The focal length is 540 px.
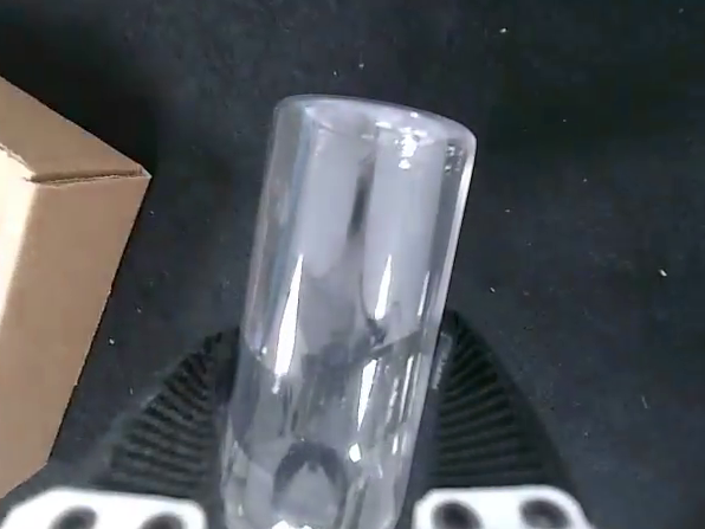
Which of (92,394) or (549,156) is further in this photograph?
(92,394)

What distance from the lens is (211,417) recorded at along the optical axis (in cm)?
10.1

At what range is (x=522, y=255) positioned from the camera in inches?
6.16

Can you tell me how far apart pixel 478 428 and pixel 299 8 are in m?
0.130

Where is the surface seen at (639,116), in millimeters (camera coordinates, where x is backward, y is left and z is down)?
(-139, -73, -38)

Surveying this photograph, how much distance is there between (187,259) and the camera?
196 millimetres

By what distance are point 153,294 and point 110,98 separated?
73 mm

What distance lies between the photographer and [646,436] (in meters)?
0.157

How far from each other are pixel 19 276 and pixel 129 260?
0.155 feet

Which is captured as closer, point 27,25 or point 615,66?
point 615,66

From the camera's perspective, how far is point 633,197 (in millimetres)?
144

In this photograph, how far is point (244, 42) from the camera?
169 mm

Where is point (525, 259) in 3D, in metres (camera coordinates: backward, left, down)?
(-0.156, -0.050, -0.001)

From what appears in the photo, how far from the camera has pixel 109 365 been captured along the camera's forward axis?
0.725ft

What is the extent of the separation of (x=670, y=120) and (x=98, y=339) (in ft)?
0.696

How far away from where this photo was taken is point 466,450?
0.092m

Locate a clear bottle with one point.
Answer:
(359, 224)
